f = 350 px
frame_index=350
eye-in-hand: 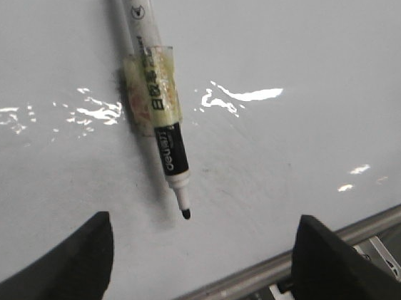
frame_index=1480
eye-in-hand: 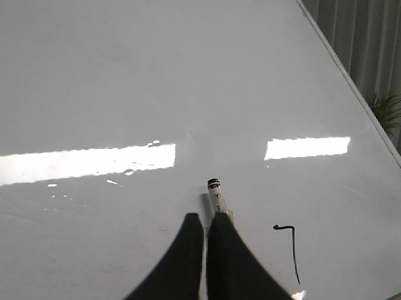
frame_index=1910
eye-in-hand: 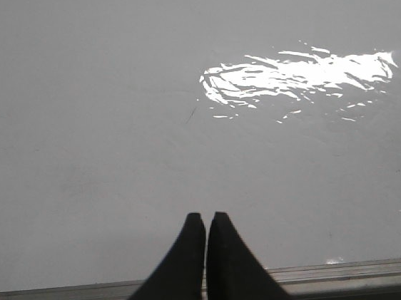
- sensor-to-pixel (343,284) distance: 239 millimetres.
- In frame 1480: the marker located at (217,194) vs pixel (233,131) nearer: The marker located at (217,194).
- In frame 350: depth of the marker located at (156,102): 183 millimetres.
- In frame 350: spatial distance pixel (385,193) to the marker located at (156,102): 257 millimetres.
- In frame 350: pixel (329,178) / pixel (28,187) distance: 220 millimetres.
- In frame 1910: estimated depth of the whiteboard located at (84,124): 283 millimetres.
